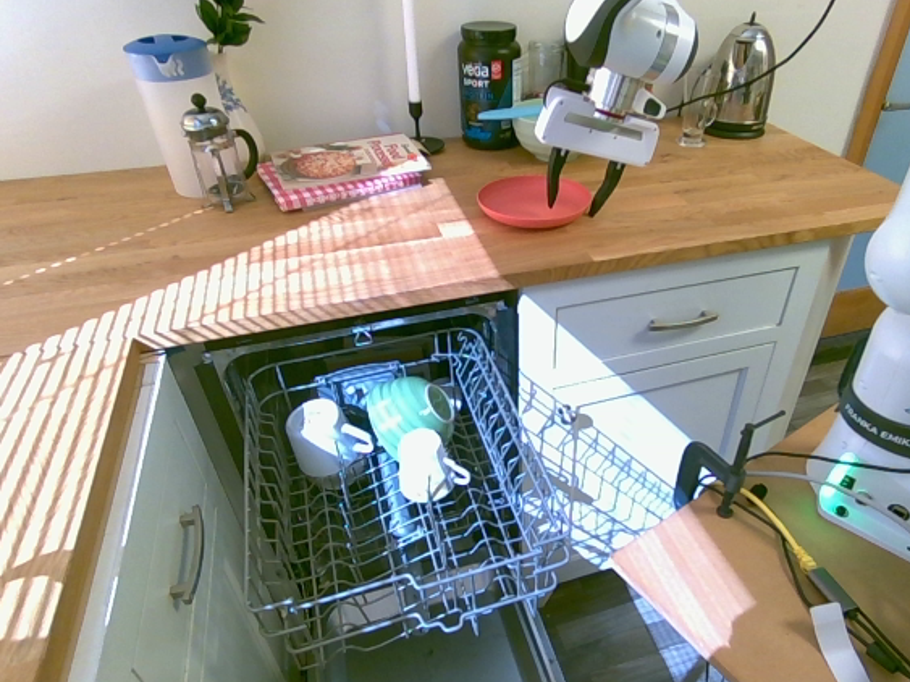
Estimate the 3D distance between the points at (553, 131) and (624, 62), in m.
0.163
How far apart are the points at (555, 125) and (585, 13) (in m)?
0.185
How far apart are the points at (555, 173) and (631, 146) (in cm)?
12.9
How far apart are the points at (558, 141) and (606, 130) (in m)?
0.080
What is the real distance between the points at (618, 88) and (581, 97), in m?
0.057
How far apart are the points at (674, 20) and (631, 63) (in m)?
0.073
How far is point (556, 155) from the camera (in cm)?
98.0
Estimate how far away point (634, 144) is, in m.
0.997
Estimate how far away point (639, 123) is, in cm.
97.4
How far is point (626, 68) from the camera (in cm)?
82.7
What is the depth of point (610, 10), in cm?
75.0
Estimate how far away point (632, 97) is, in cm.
92.8
